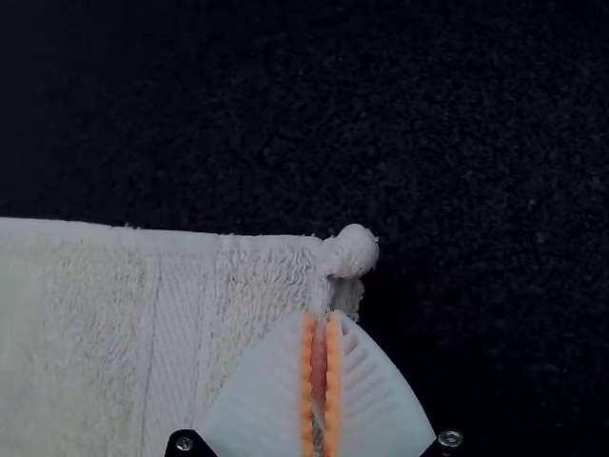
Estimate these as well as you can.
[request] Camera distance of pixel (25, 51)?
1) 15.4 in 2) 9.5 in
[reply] 2
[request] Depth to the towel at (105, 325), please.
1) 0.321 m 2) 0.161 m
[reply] 2
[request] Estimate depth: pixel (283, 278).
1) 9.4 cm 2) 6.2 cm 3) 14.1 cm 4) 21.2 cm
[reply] 3
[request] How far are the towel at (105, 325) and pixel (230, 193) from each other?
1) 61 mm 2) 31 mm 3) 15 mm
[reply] 1
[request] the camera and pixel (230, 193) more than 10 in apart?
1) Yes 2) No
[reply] 2
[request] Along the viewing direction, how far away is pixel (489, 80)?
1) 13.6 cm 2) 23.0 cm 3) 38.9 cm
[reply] 1
